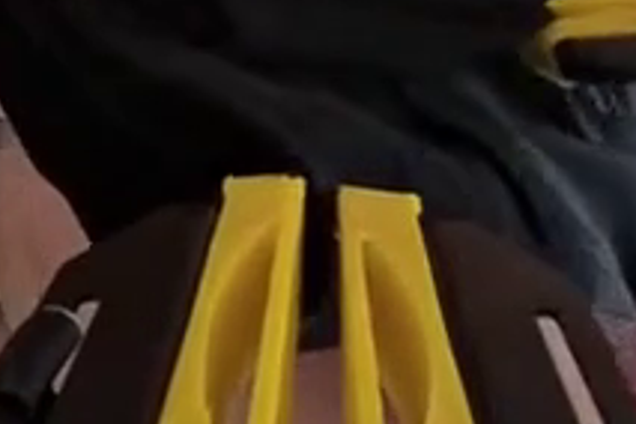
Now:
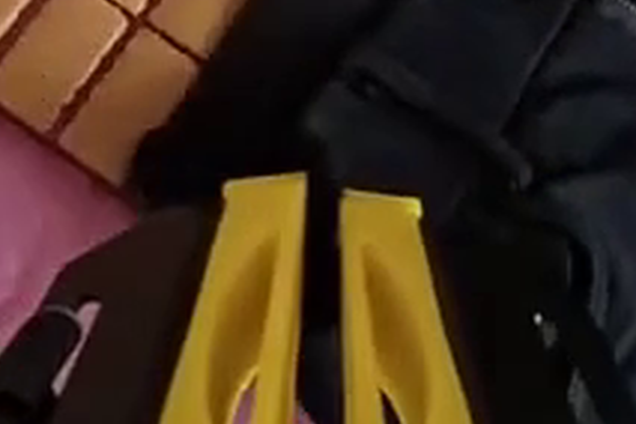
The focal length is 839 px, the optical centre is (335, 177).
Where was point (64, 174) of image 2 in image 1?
out of view
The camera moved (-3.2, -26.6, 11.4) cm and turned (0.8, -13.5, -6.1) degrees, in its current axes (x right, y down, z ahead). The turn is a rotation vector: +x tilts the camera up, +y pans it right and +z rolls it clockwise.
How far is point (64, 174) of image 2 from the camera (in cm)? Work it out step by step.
Match in image 1: out of view, so can't triangulate
Depth ≈ 21.5 cm
